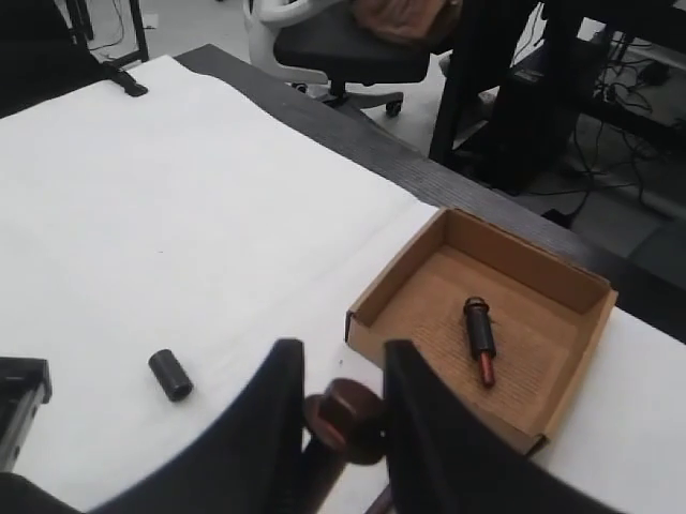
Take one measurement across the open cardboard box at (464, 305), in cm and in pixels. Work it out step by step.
Real size: about 15.7 cm
Edges: (391, 261), (583, 378)
Apparent size = sqrt((583 - 391)^2 + (378 - 261)^2) = 225 px
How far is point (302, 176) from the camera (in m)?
0.550
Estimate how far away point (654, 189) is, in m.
1.753
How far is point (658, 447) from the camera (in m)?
0.371
